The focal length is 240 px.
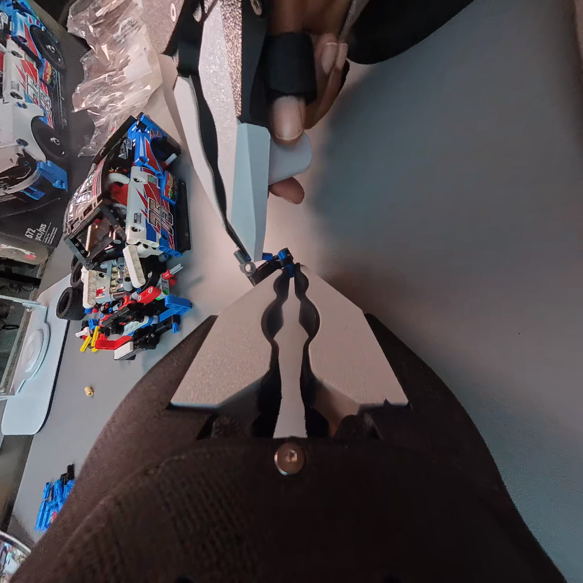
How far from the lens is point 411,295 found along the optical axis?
0.130 metres

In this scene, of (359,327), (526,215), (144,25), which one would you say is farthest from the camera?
(144,25)

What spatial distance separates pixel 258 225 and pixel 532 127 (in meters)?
0.145

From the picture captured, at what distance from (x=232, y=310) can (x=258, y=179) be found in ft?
0.209

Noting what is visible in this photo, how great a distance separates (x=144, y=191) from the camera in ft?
0.796

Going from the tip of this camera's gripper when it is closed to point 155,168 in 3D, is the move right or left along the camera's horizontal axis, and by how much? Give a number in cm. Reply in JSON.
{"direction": "left", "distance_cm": 14.3}

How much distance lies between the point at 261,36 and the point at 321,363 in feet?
0.395

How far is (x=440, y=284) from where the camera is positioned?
12.4 centimetres

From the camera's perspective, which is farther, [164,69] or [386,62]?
[386,62]

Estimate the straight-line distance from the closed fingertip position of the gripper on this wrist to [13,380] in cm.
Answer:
52.4

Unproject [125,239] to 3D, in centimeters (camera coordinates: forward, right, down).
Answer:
(22.8, -15.5, -4.8)

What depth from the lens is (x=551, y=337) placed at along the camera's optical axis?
0.325 ft

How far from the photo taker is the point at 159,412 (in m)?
0.062

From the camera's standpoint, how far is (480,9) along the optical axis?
15.1cm

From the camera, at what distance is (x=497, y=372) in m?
0.105

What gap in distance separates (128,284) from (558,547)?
0.950ft

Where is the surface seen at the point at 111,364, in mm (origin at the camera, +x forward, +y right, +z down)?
(266, -195, 79)

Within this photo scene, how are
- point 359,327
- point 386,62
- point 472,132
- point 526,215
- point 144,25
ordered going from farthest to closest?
point 144,25
point 386,62
point 472,132
point 526,215
point 359,327

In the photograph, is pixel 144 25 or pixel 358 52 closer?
pixel 358 52

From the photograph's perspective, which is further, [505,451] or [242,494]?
[505,451]

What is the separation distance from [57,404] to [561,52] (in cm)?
53.3

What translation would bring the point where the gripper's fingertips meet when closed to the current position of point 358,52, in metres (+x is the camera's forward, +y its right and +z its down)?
(0.033, 0.051, -0.166)

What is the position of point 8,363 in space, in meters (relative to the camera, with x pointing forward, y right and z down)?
(2.661, -3.081, 0.778)

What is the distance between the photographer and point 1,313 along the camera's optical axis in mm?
2859

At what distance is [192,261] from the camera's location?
23.9 cm

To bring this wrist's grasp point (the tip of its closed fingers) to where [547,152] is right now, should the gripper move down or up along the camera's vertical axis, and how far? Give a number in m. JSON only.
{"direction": "up", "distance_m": 0.051}

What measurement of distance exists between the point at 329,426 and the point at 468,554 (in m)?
0.101
